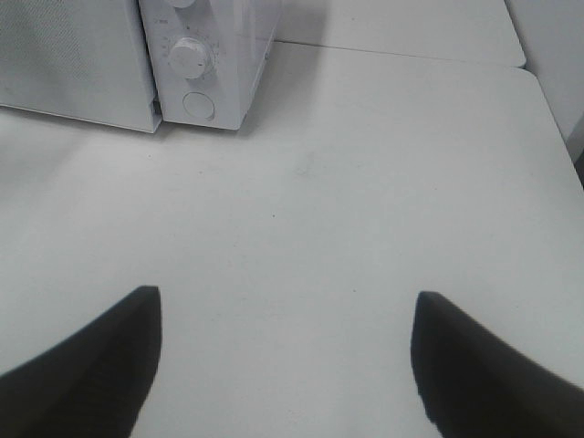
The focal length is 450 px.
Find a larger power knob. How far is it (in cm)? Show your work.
Position in the image: (192, 58)
Edges: (176, 73), (205, 45)
Span in pixels = √((205 - 176)² + (73 - 45)²) = 40 px
Physical span ≈ 4.1 cm
Distance from the camera = focal length × physical span / span in pixels = 450 × 4.1 / 40 = 46.1 cm
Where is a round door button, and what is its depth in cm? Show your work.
Position in the image: (197, 104)
Edges: (183, 106), (213, 106)
Span in pixels = 213 - 183 = 30 px
Physical span ≈ 3.5 cm
Distance from the camera = focal length × physical span / span in pixels = 450 × 3.5 / 30 = 52.5 cm
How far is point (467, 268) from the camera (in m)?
0.423
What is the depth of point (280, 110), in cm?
57.9
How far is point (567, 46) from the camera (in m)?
0.584
